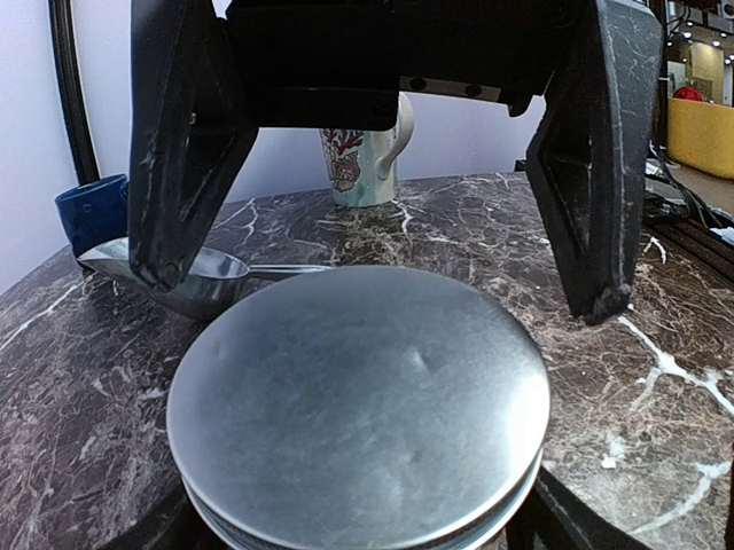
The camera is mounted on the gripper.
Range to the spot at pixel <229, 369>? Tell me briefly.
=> From where the picture was taken, the spot at pixel <229, 369> is about 7.7 cm away.
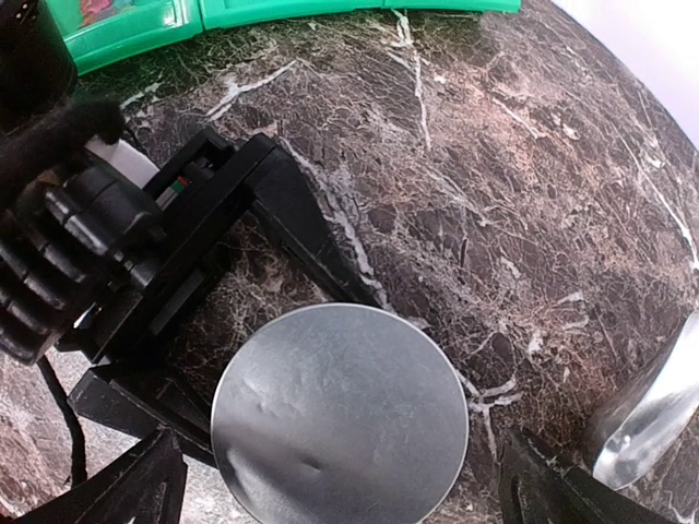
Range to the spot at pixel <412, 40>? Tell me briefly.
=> From where the picture was taken, the spot at pixel <412, 40> is about 24.1 cm away.
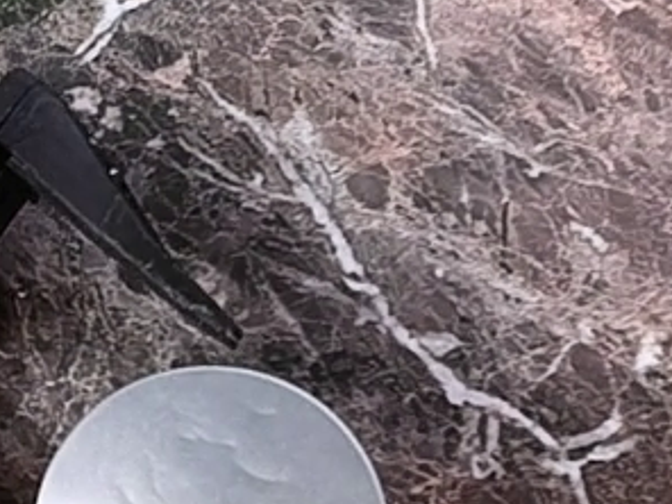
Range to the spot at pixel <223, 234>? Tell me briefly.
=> From where the picture was taken, the spot at pixel <223, 234> is about 26.2 cm away.
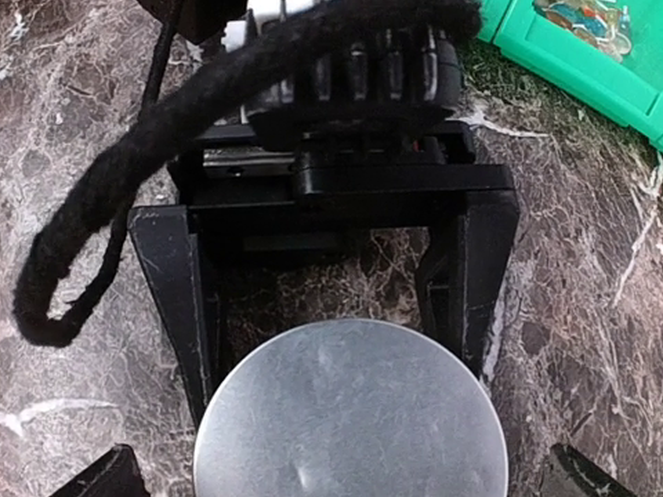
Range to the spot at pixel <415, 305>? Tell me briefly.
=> From where the picture was taken, the spot at pixel <415, 305> is about 20.5 cm away.
